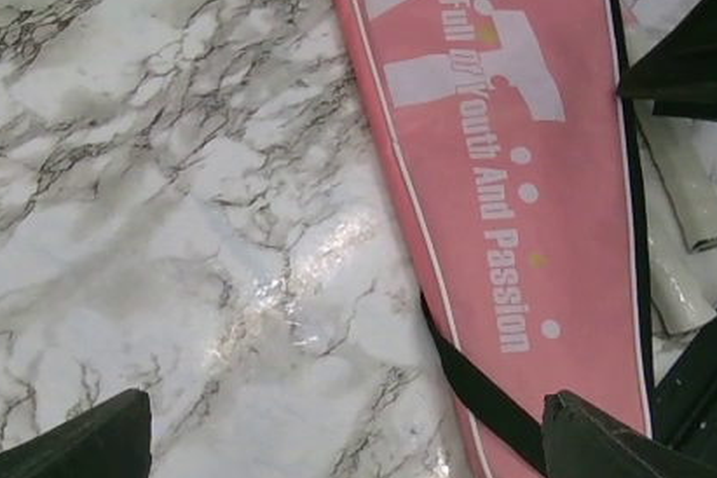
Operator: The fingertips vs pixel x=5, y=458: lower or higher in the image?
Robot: The fingertips are higher in the image.
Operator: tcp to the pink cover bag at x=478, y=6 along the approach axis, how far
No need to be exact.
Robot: Approximately 332mm.
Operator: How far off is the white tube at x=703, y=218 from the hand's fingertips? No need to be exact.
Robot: It measures 370mm.
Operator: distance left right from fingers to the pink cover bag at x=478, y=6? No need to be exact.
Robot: 69mm to the right.
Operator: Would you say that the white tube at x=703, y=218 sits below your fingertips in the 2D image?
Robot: No.
